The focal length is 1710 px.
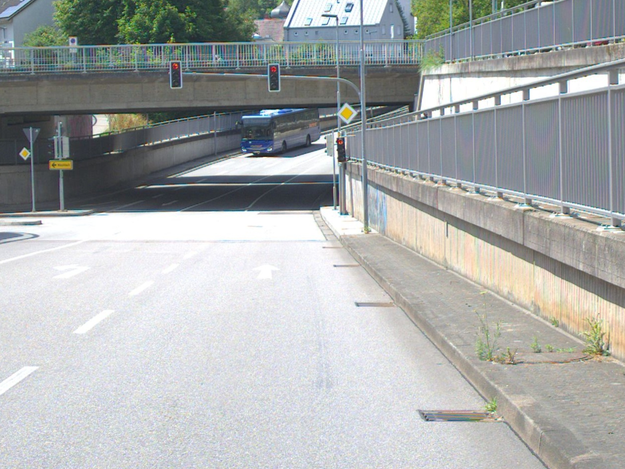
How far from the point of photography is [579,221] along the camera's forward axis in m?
15.1

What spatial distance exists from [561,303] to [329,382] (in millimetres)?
3989

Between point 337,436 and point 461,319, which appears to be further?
point 461,319

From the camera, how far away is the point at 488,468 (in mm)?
9274

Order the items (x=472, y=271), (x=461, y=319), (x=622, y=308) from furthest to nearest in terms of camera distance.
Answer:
(x=472, y=271) → (x=461, y=319) → (x=622, y=308)

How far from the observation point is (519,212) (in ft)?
61.0

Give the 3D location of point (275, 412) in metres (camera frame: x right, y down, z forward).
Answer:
(-0.25, 1.17, 11.37)

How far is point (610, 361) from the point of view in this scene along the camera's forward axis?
13.0 m

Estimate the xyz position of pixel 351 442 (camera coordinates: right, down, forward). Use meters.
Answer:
(0.23, 1.22, 10.07)

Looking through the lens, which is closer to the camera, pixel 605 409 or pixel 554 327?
pixel 605 409

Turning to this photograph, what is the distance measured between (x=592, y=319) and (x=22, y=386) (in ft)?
16.3

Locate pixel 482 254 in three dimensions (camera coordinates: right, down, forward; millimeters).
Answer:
(2328, 269, 23395)

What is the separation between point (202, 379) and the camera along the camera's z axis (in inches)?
522

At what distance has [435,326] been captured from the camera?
17.9 meters

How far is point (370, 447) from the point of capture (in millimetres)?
10028

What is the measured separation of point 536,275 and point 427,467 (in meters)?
9.22

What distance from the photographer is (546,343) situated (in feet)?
46.9

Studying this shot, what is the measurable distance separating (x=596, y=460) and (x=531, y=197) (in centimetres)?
1248

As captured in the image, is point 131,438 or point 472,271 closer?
point 131,438

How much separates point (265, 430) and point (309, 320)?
816cm

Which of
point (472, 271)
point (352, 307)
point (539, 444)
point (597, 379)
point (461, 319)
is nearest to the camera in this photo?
point (539, 444)

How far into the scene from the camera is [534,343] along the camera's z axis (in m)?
14.5

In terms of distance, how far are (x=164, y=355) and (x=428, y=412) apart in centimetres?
426
